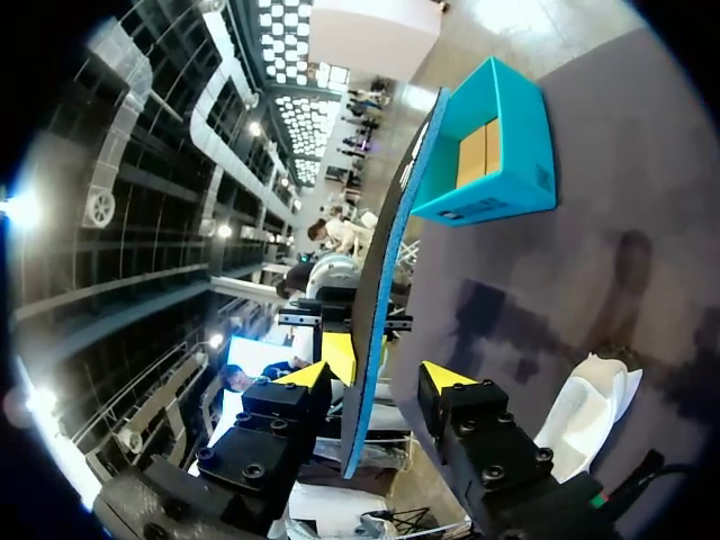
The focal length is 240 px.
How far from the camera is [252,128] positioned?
5433mm

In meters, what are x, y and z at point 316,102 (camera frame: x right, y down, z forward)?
(-1.839, -5.396, 5.745)

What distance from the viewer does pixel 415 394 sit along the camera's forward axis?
684 mm

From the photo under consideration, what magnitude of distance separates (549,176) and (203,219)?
20.967 ft

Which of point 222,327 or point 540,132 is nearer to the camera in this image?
point 540,132

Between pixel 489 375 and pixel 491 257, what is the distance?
0.25 m

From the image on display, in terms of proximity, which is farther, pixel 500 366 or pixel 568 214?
pixel 500 366

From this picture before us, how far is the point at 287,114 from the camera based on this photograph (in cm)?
602.2

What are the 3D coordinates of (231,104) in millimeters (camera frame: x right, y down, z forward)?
(-3846, -4590, 4140)

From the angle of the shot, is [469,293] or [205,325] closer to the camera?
[469,293]

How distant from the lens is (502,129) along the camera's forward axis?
0.878 ft

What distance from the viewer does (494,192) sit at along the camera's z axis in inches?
13.45

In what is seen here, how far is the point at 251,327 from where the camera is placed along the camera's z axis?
6.41m

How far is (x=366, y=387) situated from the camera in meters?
0.10

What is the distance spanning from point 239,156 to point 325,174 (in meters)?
2.81

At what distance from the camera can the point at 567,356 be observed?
9.81 inches

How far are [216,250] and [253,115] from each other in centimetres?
421.4
